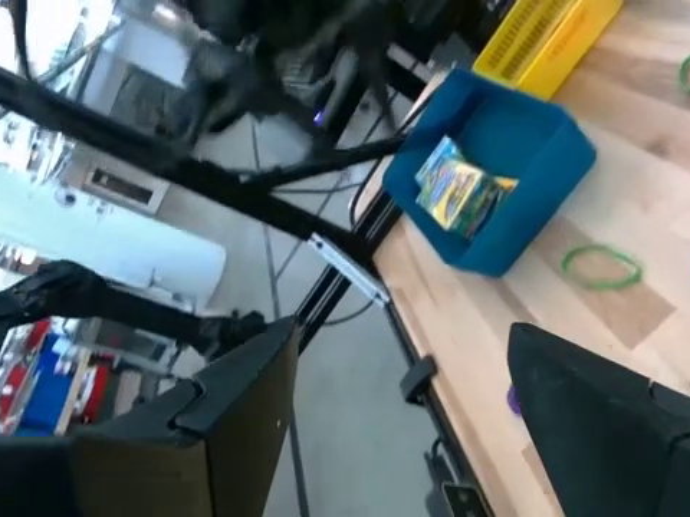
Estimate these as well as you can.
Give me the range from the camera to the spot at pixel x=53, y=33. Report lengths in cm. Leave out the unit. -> 403.7
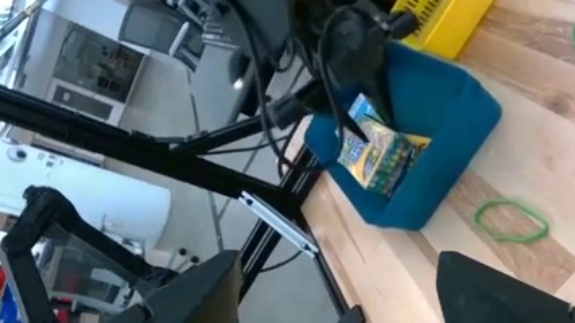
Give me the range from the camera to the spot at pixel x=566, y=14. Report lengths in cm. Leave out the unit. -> 42.6
